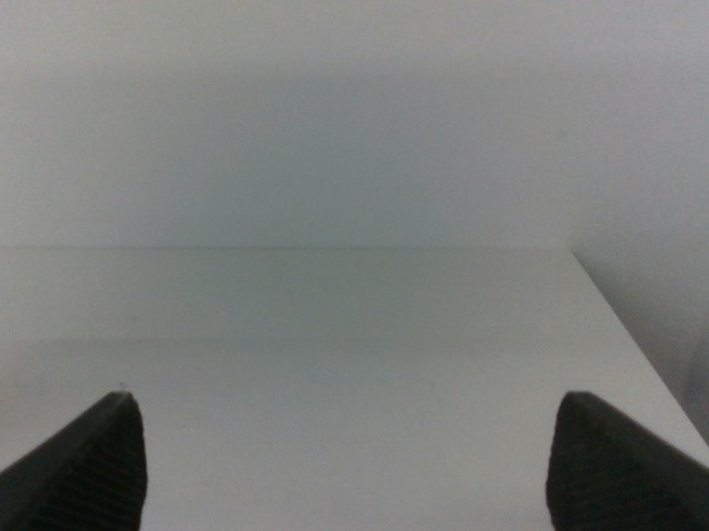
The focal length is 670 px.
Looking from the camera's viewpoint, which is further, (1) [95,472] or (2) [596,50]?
(2) [596,50]

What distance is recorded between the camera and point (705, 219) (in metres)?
0.655

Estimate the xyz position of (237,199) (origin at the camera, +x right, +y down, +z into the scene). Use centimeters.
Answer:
(-11.3, -6.3, 63.9)

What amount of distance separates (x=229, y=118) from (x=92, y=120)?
0.126 meters

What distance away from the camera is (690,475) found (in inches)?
3.54

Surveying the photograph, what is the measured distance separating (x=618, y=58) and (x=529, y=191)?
134 mm

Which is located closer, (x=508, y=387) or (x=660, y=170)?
(x=508, y=387)

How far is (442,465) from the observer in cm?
39.2

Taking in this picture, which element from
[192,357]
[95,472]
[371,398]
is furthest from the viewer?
[192,357]

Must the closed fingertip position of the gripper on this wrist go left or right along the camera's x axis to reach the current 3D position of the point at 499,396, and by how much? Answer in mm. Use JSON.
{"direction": "right", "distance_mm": 97}

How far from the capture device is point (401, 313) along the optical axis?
54.6 centimetres

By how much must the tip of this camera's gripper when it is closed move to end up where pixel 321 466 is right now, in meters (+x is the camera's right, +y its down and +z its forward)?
(-0.019, 0.085, 0.268)

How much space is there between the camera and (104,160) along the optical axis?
61.9 cm

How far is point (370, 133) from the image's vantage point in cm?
61.4

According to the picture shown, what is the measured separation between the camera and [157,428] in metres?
0.410

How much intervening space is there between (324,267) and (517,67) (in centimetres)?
24.4

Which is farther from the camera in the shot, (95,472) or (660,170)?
(660,170)

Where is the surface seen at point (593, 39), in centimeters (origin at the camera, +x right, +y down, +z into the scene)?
(20.2, -19.2, 58.3)

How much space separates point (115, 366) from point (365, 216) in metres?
0.283

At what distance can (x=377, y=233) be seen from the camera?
0.657m

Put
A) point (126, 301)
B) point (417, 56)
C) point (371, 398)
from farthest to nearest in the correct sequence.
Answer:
point (417, 56)
point (126, 301)
point (371, 398)

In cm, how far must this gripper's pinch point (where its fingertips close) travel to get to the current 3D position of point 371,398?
33.0

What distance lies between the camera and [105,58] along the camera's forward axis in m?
0.576

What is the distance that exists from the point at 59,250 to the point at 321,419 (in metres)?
0.354

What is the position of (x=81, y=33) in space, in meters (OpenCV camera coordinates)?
(-0.235, -0.201, 0.567)

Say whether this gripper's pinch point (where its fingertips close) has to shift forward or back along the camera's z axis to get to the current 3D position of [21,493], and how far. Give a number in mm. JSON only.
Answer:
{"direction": "back", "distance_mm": 40}

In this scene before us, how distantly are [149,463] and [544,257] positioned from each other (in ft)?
1.374
